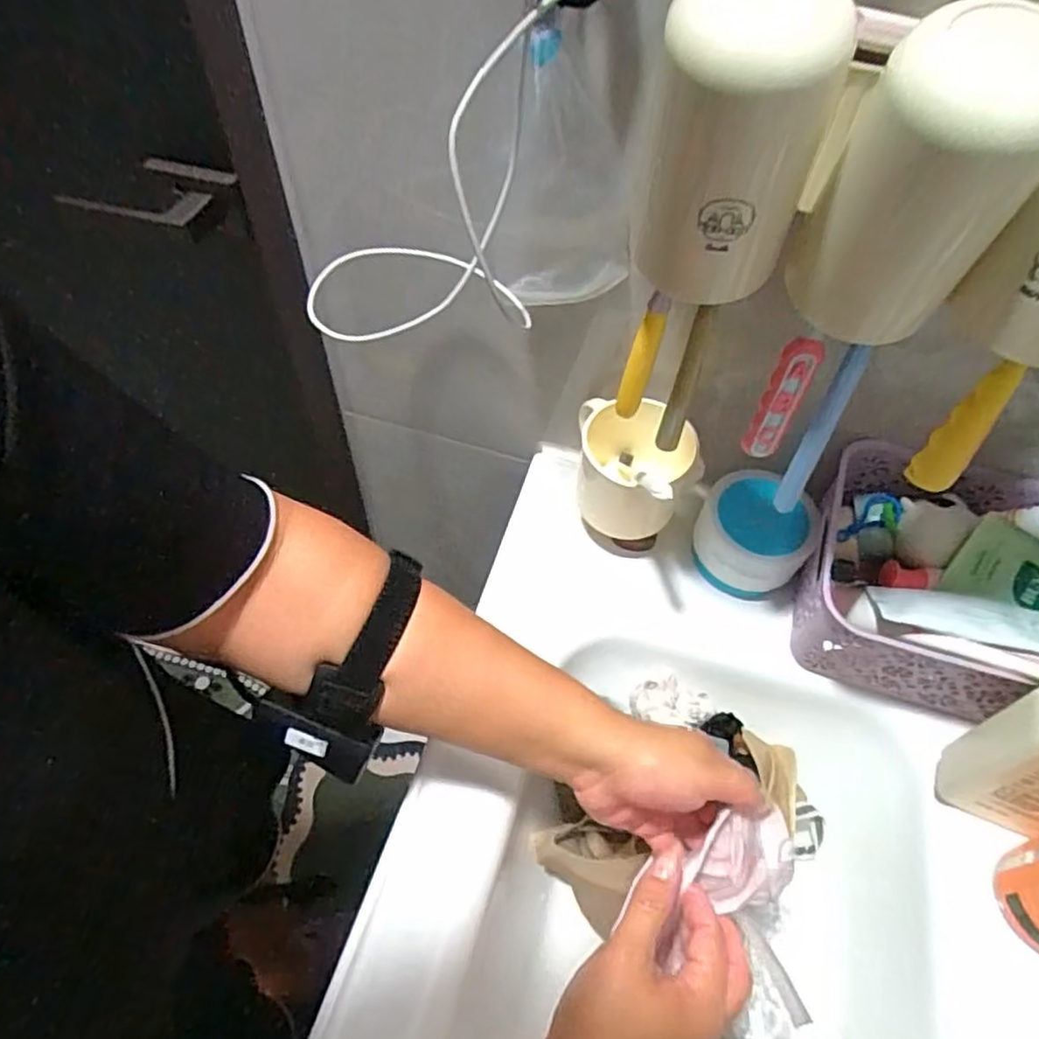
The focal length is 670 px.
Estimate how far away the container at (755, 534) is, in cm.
53.7
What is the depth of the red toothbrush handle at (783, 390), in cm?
35.0
